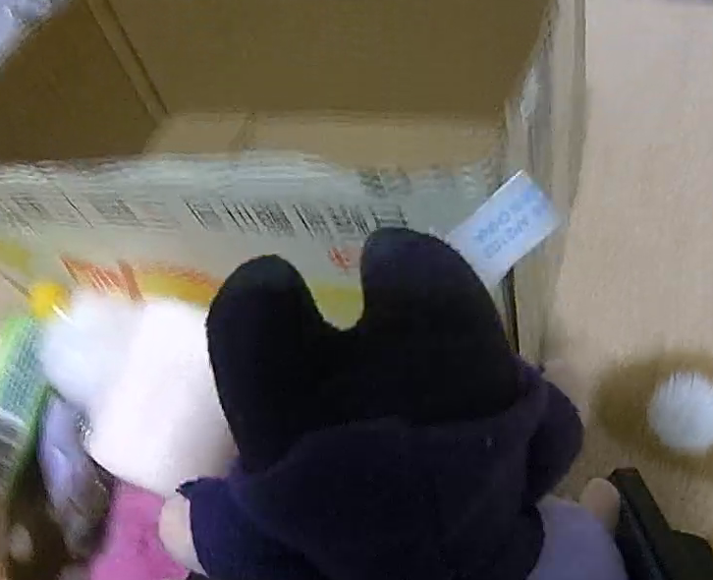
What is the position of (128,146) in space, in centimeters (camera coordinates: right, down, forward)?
(-13.8, -8.5, 33.8)

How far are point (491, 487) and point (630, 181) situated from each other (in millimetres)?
215

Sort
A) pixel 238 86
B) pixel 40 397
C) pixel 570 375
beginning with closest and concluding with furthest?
pixel 570 375 < pixel 40 397 < pixel 238 86

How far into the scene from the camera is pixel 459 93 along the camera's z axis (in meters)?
0.267

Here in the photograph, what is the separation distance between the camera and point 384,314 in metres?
0.075

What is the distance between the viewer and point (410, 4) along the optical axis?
0.773ft

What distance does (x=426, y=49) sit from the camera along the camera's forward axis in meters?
0.253

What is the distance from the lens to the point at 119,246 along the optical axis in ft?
0.622

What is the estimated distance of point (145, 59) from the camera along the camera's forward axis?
1.049 feet

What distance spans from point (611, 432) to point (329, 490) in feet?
0.484

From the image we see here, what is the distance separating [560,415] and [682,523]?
124 mm

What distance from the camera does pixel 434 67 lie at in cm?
26.0

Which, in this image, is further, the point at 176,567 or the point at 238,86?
the point at 238,86

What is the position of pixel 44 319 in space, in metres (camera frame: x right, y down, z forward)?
(-0.124, 0.010, 0.217)

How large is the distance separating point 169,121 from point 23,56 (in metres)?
0.115

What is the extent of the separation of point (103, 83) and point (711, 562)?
345mm

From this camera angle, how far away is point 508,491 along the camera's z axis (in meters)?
0.070

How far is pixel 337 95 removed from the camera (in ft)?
0.973

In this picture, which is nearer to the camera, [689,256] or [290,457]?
[290,457]

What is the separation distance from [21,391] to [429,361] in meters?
0.229

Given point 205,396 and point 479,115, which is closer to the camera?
point 205,396

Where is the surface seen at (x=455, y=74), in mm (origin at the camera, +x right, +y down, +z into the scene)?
(42, -97, 258)

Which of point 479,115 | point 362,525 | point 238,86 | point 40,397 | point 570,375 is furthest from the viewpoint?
point 238,86
